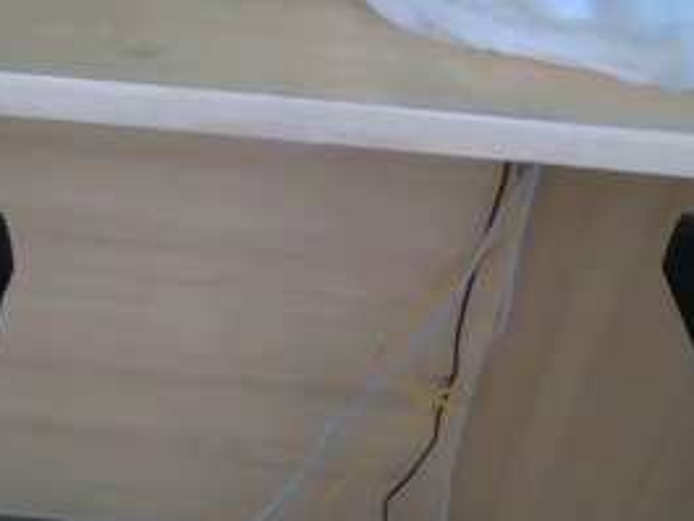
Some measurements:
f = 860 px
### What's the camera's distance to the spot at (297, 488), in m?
1.143

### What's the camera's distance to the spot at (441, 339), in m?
0.973

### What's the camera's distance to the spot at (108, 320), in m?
0.978

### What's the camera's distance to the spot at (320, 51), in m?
0.367

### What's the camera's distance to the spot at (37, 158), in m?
0.845

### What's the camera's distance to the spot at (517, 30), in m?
0.358

